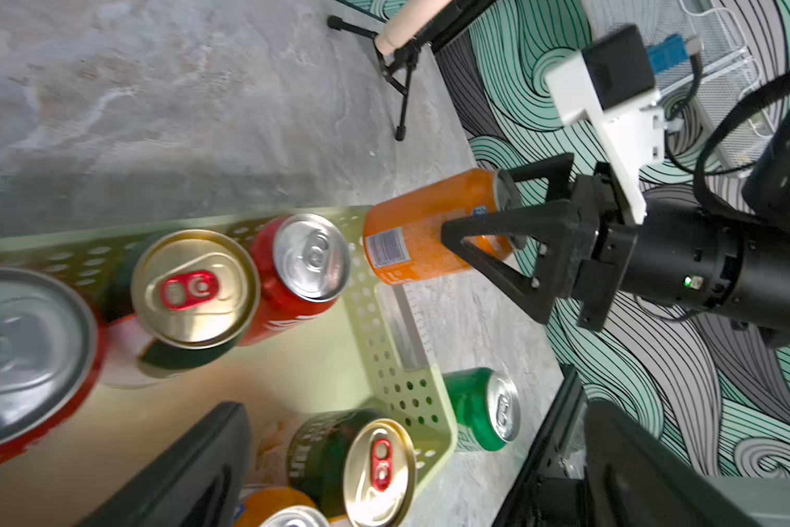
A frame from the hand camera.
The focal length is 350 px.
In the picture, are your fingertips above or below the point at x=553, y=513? The fingertips appear above the point at x=553, y=513 in the picture.
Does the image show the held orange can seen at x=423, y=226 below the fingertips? No.
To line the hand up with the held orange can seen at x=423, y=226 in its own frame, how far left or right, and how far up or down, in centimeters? You'd move 0.6 centimeters to the right and 2.9 centimeters down.
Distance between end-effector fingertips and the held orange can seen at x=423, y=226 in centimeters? The gap is 16.2 centimeters.
